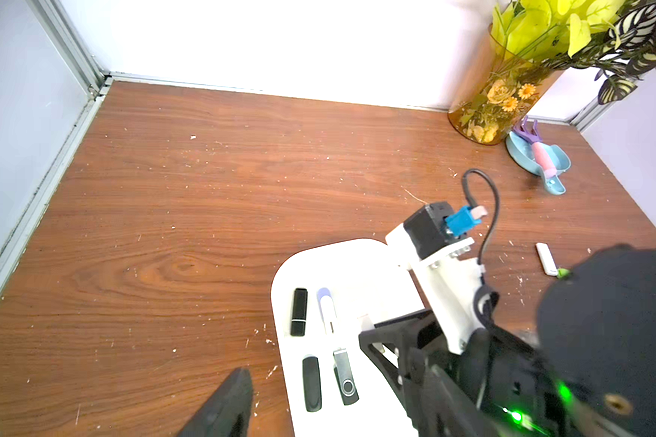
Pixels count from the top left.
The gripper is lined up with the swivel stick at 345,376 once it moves 7 millimetres to the right and 190 millimetres down.
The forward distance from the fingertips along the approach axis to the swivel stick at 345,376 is 124 millimetres.
